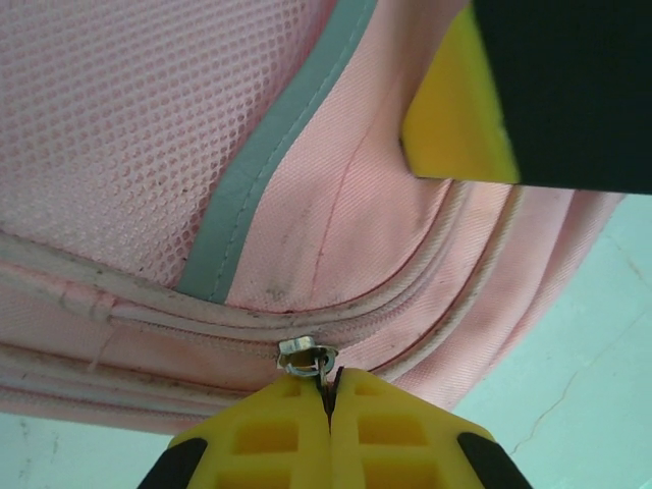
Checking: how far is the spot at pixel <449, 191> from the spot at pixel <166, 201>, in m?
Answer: around 0.077 meters
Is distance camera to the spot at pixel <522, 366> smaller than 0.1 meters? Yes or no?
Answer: no
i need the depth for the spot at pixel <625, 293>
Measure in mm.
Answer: around 254 millimeters
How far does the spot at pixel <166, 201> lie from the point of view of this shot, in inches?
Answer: around 3.1 inches
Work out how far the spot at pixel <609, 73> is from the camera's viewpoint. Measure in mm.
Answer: around 62 millimeters
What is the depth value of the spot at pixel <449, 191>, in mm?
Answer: around 115 millimeters
